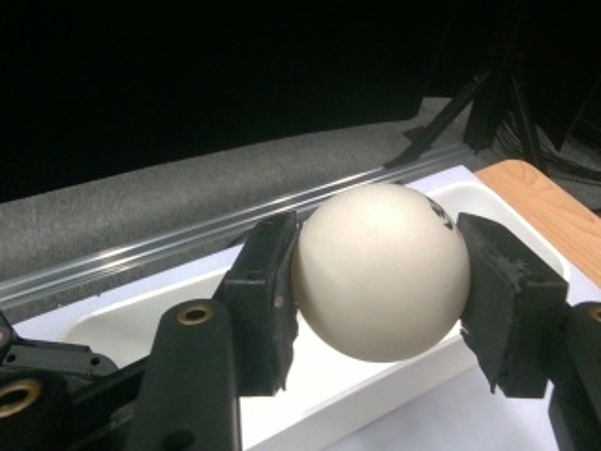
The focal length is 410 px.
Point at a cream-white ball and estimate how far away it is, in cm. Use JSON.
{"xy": [376, 273], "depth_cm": 8.2}
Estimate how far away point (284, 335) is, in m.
0.082
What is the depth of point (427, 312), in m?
0.084
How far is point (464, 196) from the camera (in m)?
0.296
